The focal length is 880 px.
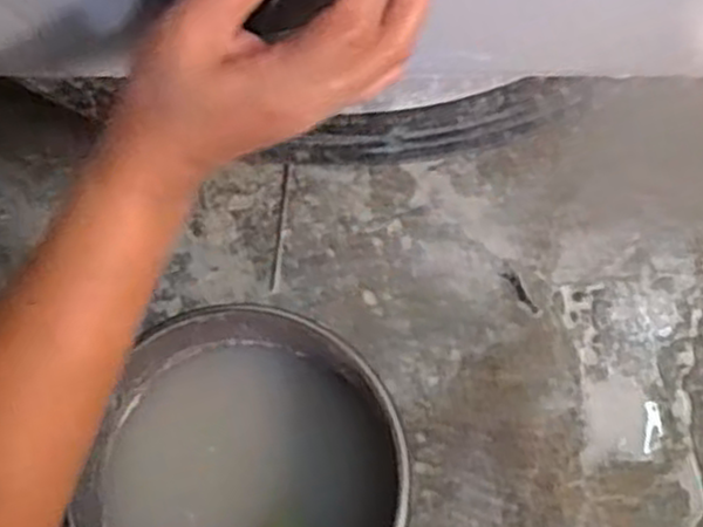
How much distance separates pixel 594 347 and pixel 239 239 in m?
0.358

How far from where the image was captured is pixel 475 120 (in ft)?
2.634

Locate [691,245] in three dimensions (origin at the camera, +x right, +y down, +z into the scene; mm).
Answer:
(326, -18, 868)

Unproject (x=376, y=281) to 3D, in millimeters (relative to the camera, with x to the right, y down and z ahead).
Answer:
(24, 18, 862)

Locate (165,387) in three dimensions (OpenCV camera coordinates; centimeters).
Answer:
(-14.2, 9.4, 65.9)

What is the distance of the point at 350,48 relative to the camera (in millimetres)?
353

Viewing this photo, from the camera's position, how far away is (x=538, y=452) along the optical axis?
2.658 feet

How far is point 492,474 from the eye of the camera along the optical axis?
2.642 ft

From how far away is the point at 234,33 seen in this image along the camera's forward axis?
36.5cm

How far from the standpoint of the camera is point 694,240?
0.868 meters

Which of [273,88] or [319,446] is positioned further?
[319,446]

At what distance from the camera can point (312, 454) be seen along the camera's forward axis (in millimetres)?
649

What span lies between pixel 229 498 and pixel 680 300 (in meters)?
0.479

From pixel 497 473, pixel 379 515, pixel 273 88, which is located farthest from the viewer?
pixel 497 473

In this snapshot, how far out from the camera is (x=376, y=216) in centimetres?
88.5

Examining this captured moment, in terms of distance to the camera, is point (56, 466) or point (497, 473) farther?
point (497, 473)

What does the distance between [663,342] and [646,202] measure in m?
0.137

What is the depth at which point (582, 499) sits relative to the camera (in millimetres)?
797

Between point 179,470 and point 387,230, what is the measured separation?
0.346m

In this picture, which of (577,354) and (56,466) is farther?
(577,354)

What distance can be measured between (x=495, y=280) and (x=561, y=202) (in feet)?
0.344

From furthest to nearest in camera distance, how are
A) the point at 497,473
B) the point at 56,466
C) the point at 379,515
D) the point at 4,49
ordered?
the point at 497,473
the point at 379,515
the point at 4,49
the point at 56,466

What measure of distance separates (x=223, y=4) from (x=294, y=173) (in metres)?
0.545
